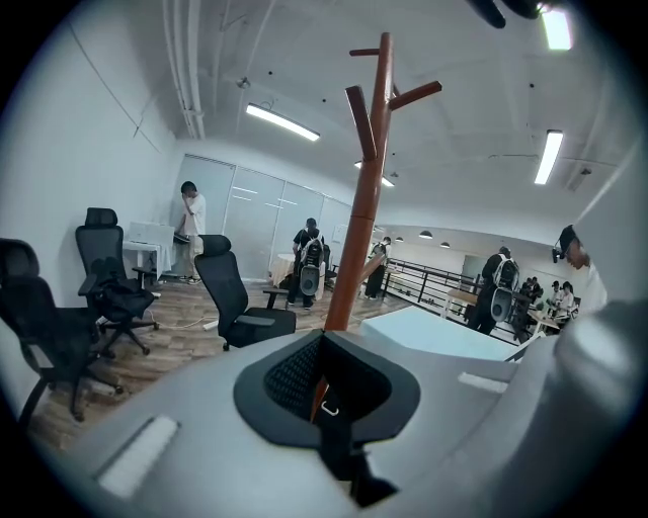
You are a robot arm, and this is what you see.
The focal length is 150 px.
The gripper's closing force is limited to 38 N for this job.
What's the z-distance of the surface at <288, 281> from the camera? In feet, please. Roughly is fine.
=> Approximately 10 feet.
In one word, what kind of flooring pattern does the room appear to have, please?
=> Wood
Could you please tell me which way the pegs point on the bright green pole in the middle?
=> The pole in the middle is actually reddish-brown rather than green, and its pegs stick out in several directions.
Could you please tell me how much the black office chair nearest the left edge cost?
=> Can't tell from the photo.
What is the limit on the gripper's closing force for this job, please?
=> The gripper's closing force is limited to 38 N.
